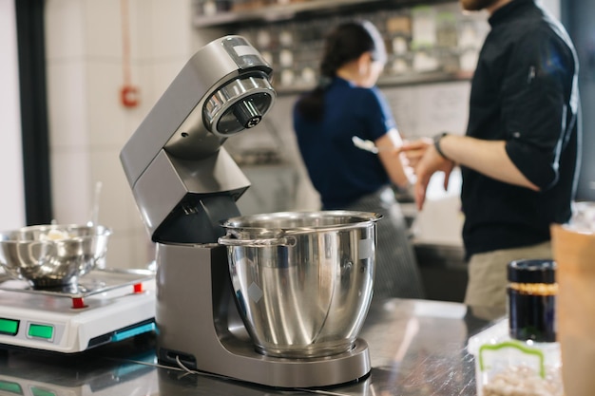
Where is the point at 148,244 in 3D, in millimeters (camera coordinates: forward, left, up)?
(3570, 751, -235)

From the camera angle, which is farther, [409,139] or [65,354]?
[409,139]

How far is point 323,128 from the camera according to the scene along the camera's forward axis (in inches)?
98.3

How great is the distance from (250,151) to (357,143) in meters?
1.61

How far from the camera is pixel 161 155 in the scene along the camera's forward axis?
1010 mm

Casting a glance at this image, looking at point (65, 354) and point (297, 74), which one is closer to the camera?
point (65, 354)

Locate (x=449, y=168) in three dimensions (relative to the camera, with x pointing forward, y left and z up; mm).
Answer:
(1588, -341, 66)

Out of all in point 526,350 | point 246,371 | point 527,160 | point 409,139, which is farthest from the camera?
point 409,139

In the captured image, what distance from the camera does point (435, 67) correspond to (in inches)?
120

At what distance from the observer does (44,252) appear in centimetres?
112

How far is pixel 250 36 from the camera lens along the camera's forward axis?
145 inches

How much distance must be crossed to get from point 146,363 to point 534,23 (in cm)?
103

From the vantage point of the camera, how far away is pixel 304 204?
12.1ft

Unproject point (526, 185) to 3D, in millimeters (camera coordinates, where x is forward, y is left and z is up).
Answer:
(1479, -479, 26)

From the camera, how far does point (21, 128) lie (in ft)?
11.5

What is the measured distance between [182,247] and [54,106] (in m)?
2.82

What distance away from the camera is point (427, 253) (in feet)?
9.38

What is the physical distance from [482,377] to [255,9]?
117 inches

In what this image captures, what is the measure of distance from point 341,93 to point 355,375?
5.51ft

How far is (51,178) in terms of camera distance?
11.8 ft

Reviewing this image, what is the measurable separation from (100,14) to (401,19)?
1.47 metres

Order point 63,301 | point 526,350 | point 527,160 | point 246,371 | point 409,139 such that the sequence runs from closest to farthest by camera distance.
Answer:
point 526,350
point 246,371
point 63,301
point 527,160
point 409,139

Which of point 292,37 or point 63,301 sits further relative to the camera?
point 292,37
